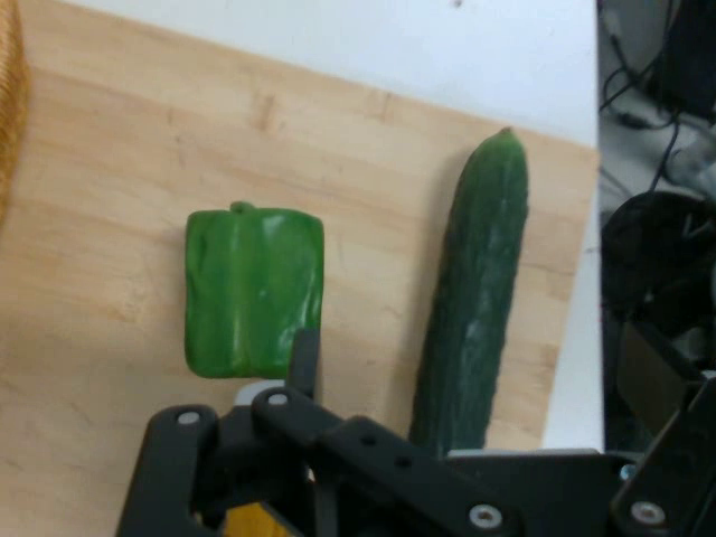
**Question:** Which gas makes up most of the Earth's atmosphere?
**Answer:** Nitrogen

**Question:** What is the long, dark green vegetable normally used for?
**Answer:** It is normally eaten, often sliced raw into salads or sandwiches.

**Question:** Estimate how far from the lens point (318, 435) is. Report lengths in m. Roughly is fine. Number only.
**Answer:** 0.12

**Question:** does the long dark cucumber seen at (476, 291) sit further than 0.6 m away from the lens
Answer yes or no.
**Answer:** No.

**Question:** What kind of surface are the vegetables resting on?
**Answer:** A light wooden board

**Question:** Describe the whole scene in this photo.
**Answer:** A green pepper and a long cucumber lie on a light wooden board on top of a white surface. Black gripper parts with silver screws reach in from the bottom, and something woven and golden brown shows at the left edge. Dark items and cables can be seen on the right, beyond the edge of the white surface.

